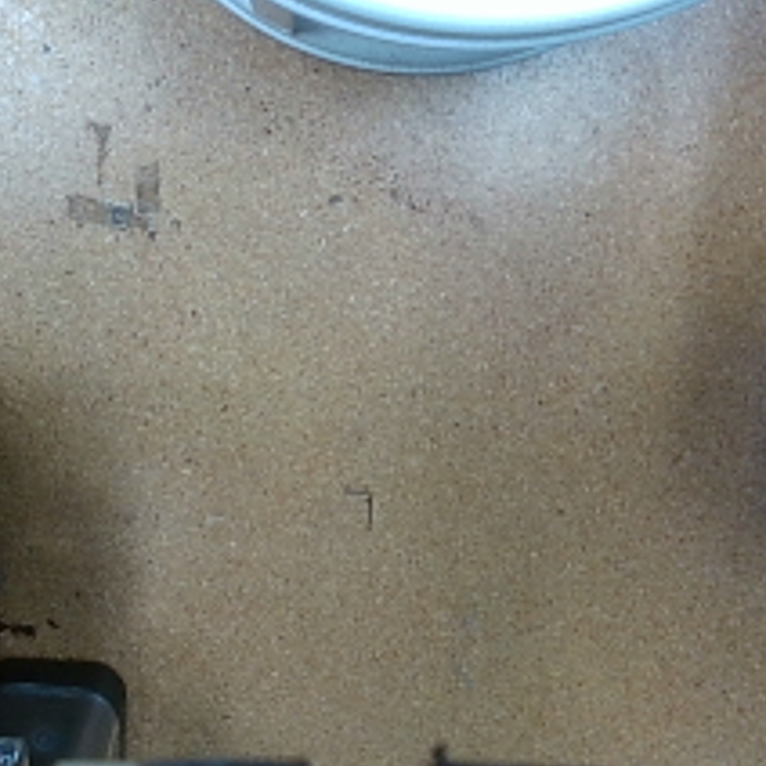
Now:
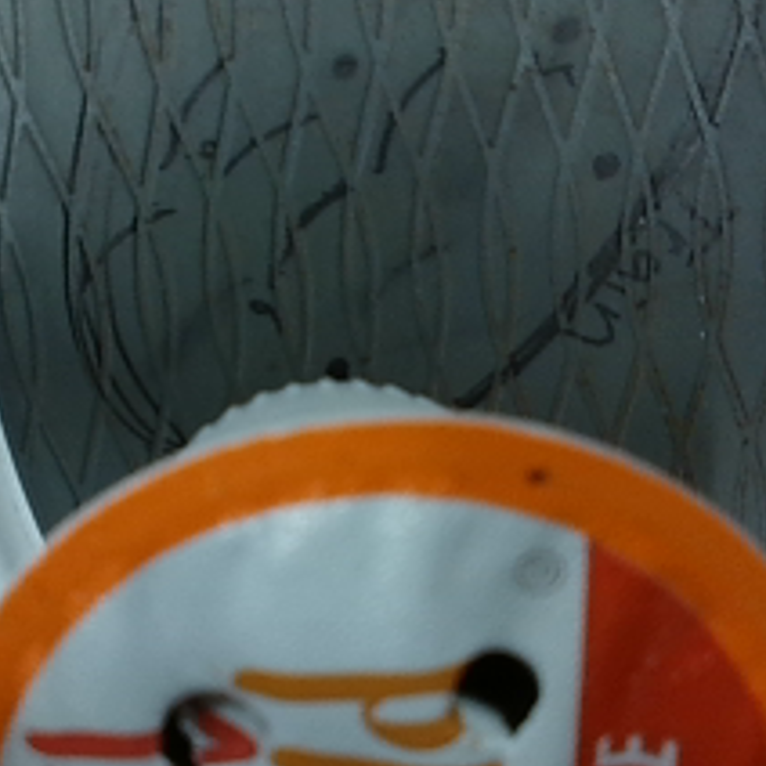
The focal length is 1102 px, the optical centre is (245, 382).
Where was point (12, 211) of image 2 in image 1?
out of view
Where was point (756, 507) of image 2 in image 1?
out of view
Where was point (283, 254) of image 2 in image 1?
out of view
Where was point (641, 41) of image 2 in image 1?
out of view
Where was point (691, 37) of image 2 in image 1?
out of view
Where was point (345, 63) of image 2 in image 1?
out of view
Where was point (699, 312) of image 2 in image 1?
out of view
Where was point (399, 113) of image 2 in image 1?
out of view
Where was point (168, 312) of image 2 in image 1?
out of view
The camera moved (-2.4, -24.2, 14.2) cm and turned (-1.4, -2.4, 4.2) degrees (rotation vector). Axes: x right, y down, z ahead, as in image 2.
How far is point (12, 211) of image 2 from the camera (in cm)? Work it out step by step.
Same point in image 1: out of view, so can't triangulate
Depth by eye ~ 15.9 cm
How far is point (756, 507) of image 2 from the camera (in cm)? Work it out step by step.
Same point in image 1: out of view, so can't triangulate
Depth by eye ~ 16.7 cm
